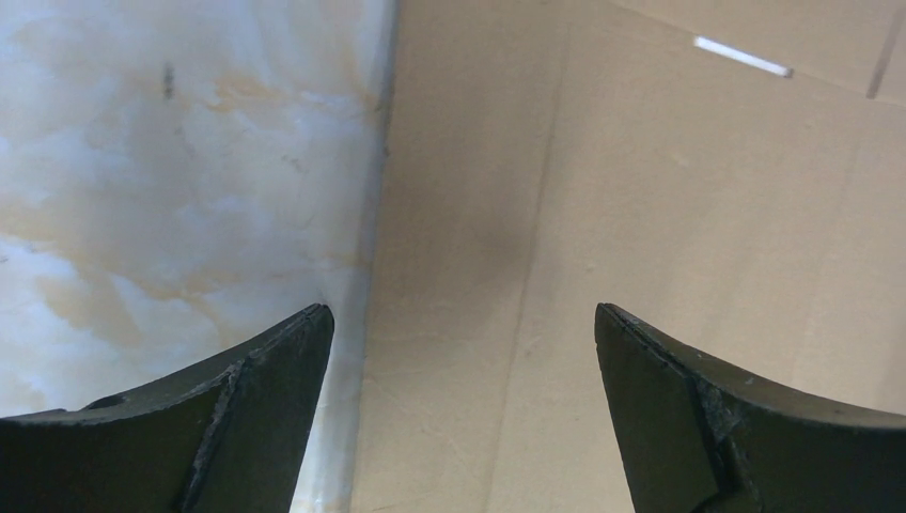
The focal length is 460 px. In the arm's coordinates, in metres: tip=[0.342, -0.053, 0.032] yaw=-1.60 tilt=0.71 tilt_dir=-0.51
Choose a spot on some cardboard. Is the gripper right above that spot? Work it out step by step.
Cardboard: at (658, 181)
Where the gripper would land: (439, 296)
Offset right in the image ≈ 0.094 m
Offset up in the image ≈ 0.039 m
Image right, in the arm's axes = (cos(yaw), sin(yaw)) = (cos(-1.60), sin(-1.60)) = (-0.029, -1.000)
Image up, in the arm's axes = (-sin(yaw), cos(yaw)) = (1.000, -0.029)
Move = offset right × image right + offset up × image up = 0.094 × (-0.029, -1.000) + 0.039 × (1.000, -0.029) = (0.036, -0.095) m
Target = tip + move = (0.342, -0.053) + (0.036, -0.095) = (0.378, -0.148) m
Length of the move = √(0.036² + (-0.095)²) = 0.102 m
Lined up (within 0.02 m)? 0.102 ≥ 0.02, so no
